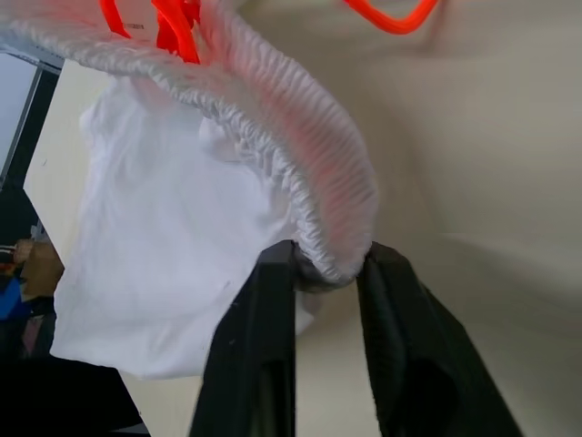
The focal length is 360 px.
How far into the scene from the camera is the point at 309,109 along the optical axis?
9.2cm

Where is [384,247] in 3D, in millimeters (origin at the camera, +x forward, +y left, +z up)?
(78, -21, -6)

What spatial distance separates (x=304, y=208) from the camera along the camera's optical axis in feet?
0.268

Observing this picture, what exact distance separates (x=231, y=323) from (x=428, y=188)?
6.7cm

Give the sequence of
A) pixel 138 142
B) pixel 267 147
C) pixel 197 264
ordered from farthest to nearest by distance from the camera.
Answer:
pixel 138 142
pixel 197 264
pixel 267 147

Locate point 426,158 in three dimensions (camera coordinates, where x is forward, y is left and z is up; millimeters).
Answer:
(103, -40, 17)

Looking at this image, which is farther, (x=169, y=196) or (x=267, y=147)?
(x=169, y=196)

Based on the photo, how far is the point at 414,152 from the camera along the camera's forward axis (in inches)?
4.16

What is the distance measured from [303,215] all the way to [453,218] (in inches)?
1.73

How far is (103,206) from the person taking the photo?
0.247m

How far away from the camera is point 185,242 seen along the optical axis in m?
0.171

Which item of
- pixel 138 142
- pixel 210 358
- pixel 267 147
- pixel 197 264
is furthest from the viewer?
pixel 138 142

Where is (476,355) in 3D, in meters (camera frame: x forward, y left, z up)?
(0.064, -0.034, -0.025)

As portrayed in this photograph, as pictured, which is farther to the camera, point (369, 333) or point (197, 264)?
point (197, 264)

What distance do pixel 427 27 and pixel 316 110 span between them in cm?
4.9

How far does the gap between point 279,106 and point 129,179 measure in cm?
16.4

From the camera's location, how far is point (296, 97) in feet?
0.307

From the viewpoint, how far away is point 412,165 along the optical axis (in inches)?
4.15

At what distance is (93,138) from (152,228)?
0.395ft

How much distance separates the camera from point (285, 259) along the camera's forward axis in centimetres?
7.5

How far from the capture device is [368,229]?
83 millimetres

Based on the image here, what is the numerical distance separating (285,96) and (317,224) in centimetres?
3.7

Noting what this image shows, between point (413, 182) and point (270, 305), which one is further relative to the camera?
point (413, 182)
